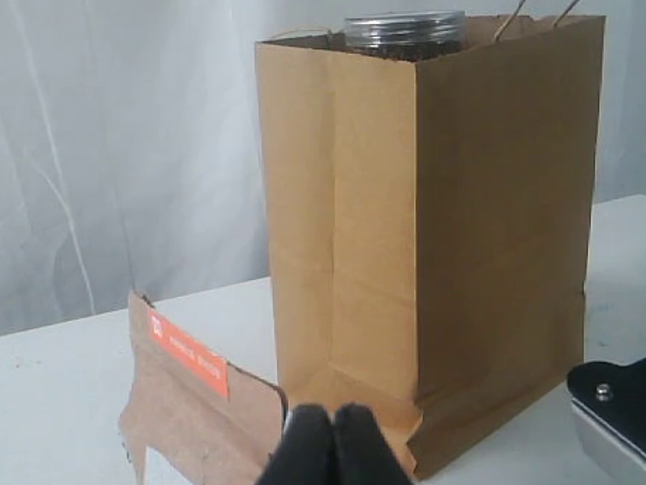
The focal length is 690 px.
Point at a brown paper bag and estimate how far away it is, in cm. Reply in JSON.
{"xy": [431, 181], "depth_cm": 35.5}
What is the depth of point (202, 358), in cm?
26.3
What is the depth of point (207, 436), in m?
0.283
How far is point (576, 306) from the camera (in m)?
0.526
